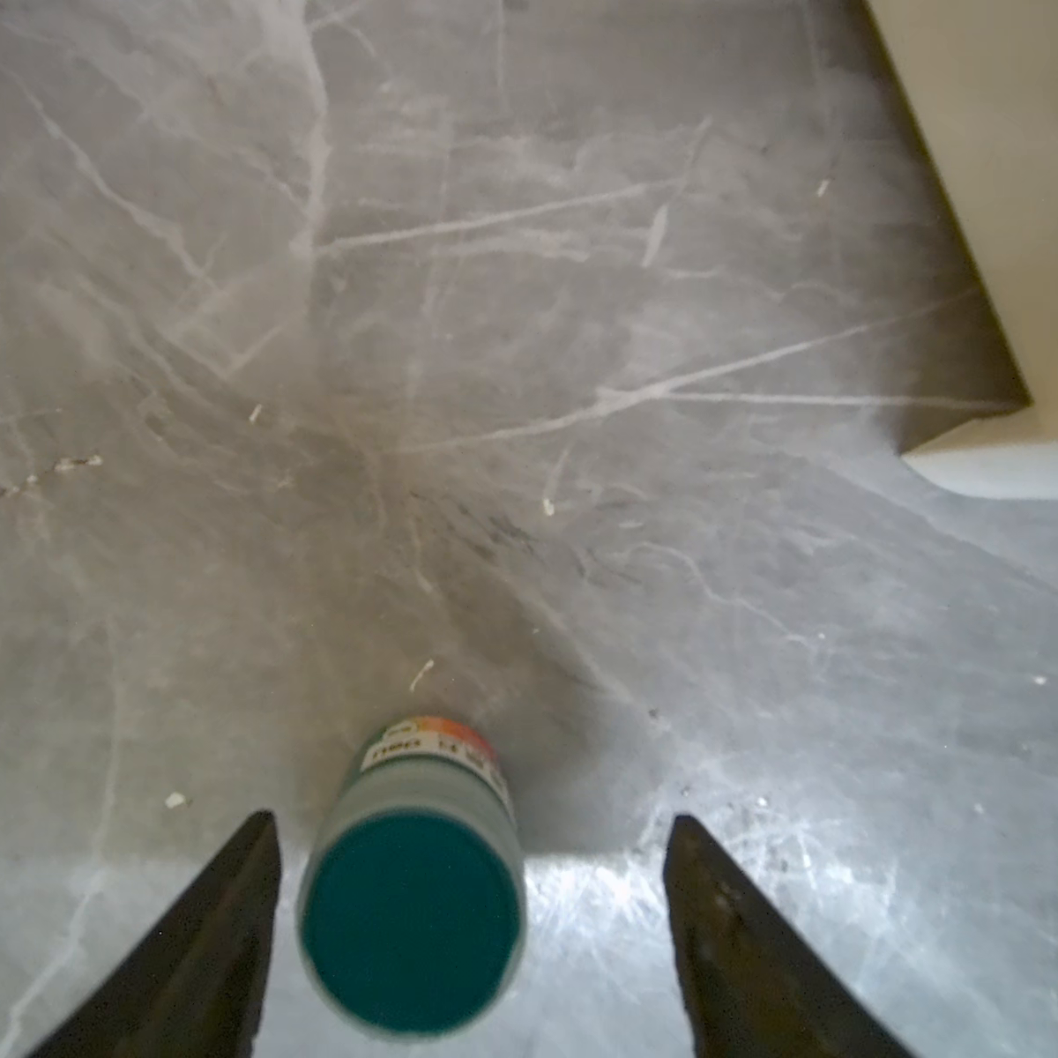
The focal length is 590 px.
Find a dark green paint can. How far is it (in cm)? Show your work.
Pixel: (413, 916)
Edges: (303, 876), (524, 876)
Size in the image = 524 - 303 = 221 px
True size ~ 3.3 cm
Depth = focal length * true size / size in the image = 590 * 3.3 / 221 = 8.8 cm
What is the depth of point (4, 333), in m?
0.116
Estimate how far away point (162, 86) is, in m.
0.114
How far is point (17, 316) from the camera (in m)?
0.115
